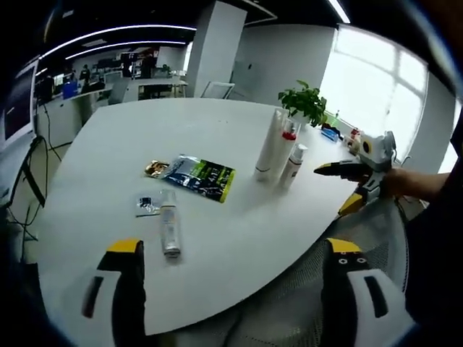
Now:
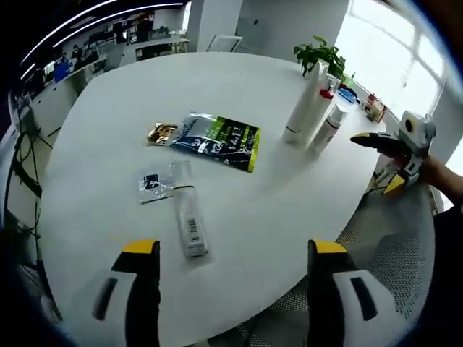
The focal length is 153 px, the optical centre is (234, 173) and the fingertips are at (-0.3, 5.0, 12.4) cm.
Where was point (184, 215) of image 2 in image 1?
[167, 224]
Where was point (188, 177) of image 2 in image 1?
[173, 200]
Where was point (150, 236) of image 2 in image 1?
[136, 238]
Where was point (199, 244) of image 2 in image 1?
[175, 246]
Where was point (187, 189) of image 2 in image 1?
[171, 208]
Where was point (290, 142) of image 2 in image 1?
[260, 180]
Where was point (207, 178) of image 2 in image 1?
[188, 205]
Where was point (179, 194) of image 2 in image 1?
[164, 211]
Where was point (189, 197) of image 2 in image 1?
[171, 214]
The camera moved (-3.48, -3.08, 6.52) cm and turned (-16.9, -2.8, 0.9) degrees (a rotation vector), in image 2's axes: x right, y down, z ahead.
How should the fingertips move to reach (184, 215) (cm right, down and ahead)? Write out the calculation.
Match in image 1: (167, 224)
Lens distortion: too large to triangulate
Depth ≈ 16.0 cm
Right of the camera ≈ -5.6 cm
Down from the camera ≈ 4.7 cm
Offset = (right, down, depth) - fingertips = (-5.6, 4.7, 16.0) - (-0.3, 5.0, 12.4) = (-5.3, -0.3, 3.6) cm
Between the fingers? no
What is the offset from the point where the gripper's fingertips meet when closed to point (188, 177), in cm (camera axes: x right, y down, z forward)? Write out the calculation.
Match in image 1: (173, 200)
Lens distortion: too large to triangulate
Depth ≈ 20.1 cm
Right of the camera ≈ -6.2 cm
Down from the camera ≈ 0.6 cm
Offset = (right, down, depth) - fingertips = (-6.2, 0.6, 20.1) - (-0.3, 5.0, 12.4) = (-5.9, -4.4, 7.7) cm
Between the fingers? no
